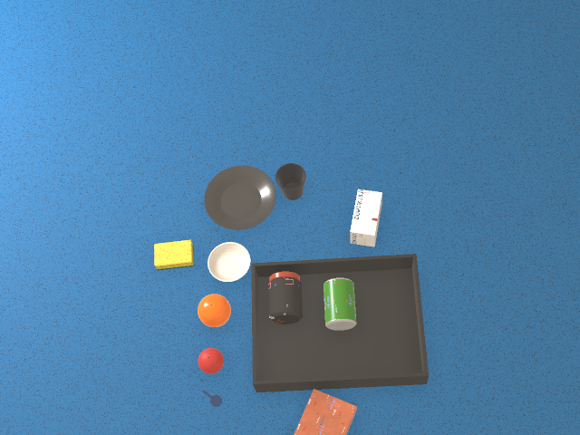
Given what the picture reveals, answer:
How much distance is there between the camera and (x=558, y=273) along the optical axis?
211.3 centimetres

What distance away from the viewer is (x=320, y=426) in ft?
6.450

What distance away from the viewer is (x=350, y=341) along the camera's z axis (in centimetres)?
207.8

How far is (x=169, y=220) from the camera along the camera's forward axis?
2.261 meters

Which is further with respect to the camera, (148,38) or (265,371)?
(148,38)

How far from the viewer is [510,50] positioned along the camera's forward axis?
2.407 meters

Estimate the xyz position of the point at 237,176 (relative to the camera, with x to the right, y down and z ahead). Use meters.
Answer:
(-0.138, -0.109, 2.289)

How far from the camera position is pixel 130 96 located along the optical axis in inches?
96.11

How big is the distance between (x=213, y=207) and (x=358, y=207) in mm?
383

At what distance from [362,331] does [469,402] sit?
0.300 meters

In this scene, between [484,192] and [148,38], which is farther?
[148,38]

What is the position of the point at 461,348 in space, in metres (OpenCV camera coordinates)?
(0.407, 0.310, 2.052)

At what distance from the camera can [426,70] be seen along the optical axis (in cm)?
240.0

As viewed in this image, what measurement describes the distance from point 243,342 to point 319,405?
25.0 centimetres

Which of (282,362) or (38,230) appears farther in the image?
(38,230)

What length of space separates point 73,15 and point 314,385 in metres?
1.346

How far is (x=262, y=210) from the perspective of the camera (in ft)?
7.353
